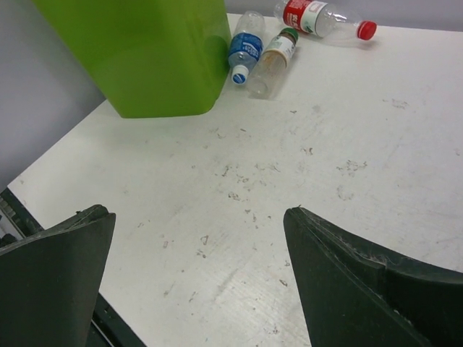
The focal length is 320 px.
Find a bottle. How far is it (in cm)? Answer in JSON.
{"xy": [264, 77], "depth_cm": 56.1}
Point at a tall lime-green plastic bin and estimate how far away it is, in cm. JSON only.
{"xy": [149, 45], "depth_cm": 50.9}
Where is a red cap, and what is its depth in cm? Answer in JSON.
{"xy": [367, 29], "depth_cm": 56.1}
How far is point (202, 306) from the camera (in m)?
0.382
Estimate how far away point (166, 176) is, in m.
0.542
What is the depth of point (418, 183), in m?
0.394
